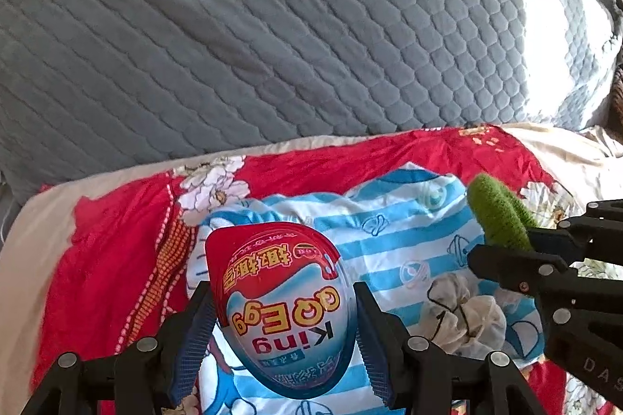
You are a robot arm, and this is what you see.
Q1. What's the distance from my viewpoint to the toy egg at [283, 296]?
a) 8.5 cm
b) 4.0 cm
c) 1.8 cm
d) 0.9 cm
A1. a) 8.5 cm

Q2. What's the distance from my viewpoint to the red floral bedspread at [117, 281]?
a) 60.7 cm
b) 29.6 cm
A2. b) 29.6 cm

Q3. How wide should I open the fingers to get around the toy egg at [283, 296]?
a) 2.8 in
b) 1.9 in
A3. b) 1.9 in

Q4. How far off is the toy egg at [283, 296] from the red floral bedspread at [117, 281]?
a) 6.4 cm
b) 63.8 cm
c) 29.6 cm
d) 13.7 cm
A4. c) 29.6 cm

